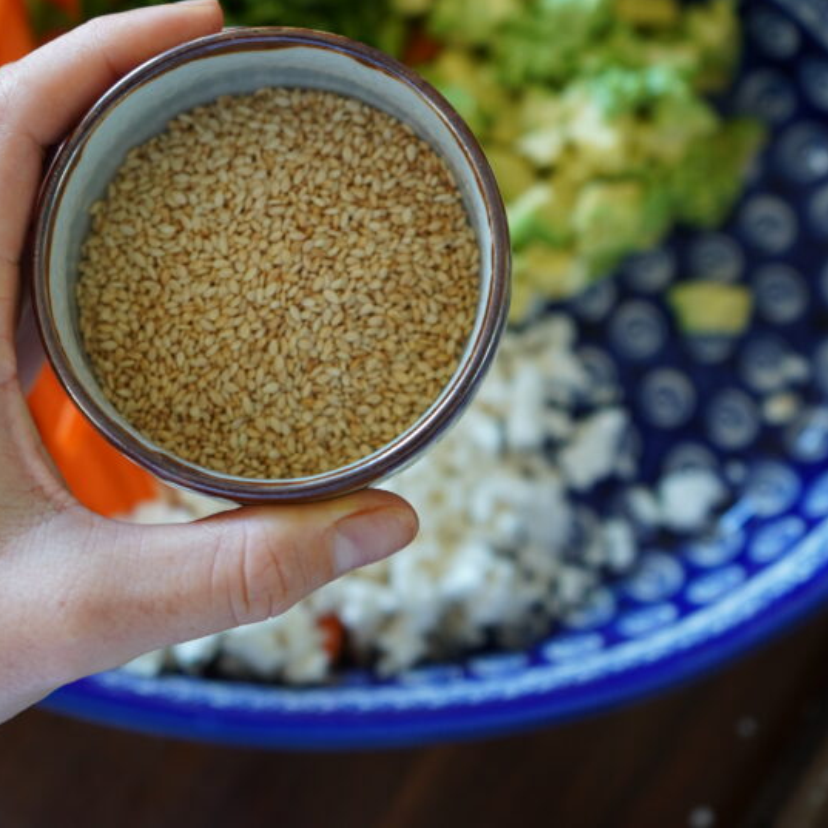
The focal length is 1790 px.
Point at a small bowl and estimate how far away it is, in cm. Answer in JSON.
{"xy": [222, 80], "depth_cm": 33.2}
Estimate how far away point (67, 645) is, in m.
0.323
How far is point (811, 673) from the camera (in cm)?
43.6
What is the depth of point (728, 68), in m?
0.443
